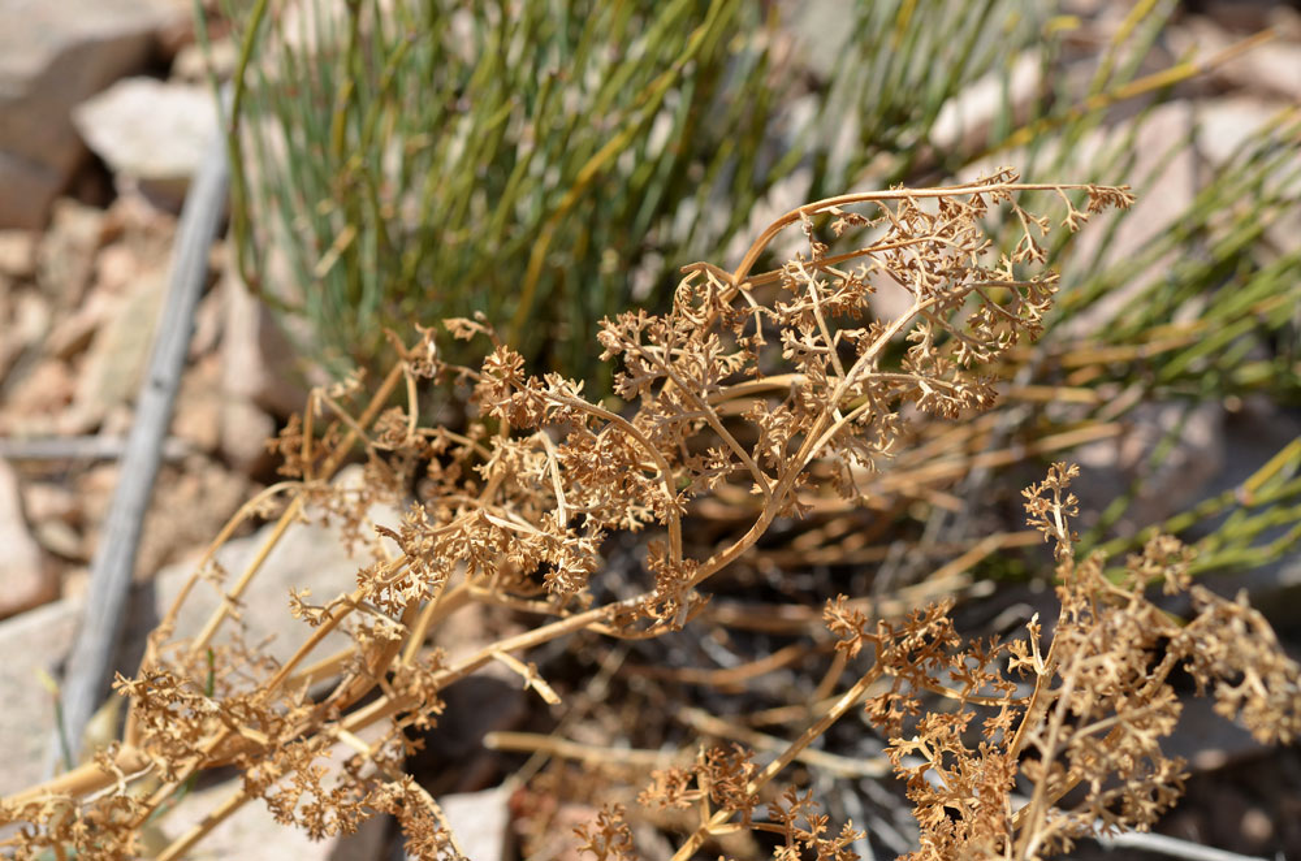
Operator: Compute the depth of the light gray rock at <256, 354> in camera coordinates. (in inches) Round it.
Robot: 17 in
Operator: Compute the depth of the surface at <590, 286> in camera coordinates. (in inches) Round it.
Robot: 16 in
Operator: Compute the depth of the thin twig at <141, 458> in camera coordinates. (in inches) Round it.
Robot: 16 in
